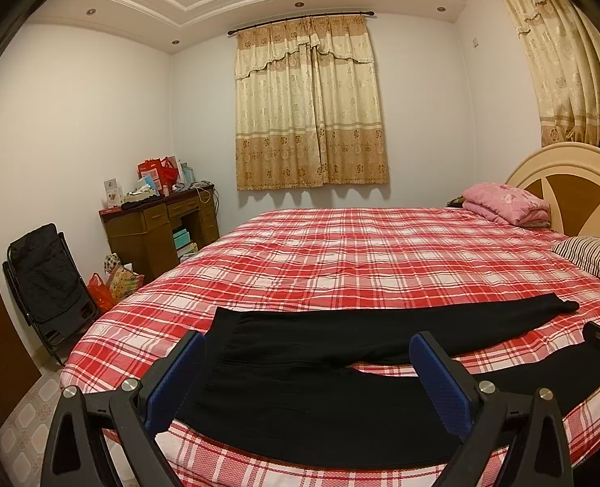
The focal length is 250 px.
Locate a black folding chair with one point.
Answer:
(49, 281)

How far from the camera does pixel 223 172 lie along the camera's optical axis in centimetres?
262.5

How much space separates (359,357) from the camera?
34.8cm

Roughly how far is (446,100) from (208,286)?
2688 mm

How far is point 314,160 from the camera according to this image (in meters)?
2.302

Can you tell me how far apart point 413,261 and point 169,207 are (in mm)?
1994

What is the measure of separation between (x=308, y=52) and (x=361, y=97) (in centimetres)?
74.5

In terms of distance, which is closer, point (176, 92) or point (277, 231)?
point (277, 231)

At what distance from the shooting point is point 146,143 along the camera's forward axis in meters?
2.178

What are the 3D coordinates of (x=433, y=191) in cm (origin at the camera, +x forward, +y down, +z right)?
(222.8, -55.2, 134.7)

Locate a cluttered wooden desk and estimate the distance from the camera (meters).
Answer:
(159,229), 1.835 meters

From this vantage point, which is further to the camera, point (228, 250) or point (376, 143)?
point (376, 143)

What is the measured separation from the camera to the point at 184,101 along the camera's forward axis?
2.434 m

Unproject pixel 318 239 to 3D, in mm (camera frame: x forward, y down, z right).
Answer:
(1007, -18, 77)

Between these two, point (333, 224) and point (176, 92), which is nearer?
point (333, 224)

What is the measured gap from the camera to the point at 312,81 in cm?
209.6

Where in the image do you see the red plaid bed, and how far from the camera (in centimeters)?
(345, 249), 86.1 centimeters

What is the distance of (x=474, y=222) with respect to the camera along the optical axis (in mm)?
1113

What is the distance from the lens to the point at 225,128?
2.472 m

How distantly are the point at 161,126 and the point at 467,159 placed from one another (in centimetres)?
339.2
